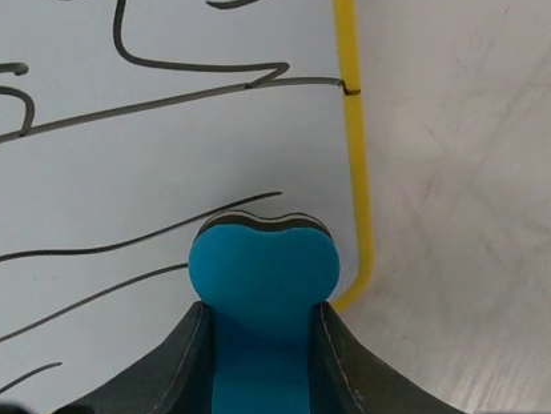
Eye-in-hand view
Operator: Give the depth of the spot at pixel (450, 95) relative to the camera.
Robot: 22.5 cm
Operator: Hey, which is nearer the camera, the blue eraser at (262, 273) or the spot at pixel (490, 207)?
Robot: the blue eraser at (262, 273)
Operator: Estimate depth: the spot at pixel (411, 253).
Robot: 21.2 cm
